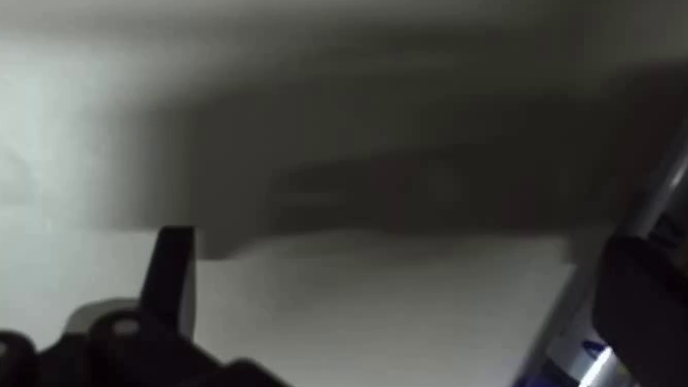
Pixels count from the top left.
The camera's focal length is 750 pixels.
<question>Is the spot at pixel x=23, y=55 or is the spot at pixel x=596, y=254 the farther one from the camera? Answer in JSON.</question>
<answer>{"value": "spot at pixel x=596, y=254"}</answer>
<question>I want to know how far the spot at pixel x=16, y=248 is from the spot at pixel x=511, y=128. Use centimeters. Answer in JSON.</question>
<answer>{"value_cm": 11.7}</answer>
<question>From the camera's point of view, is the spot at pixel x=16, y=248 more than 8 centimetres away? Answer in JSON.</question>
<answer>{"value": true}</answer>
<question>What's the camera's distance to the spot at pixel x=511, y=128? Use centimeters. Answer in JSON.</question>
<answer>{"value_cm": 17.5}</answer>
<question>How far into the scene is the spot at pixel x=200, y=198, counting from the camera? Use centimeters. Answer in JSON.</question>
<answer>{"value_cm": 17.1}</answer>
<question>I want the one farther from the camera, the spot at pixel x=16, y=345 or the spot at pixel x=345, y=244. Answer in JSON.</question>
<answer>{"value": "spot at pixel x=345, y=244"}</answer>
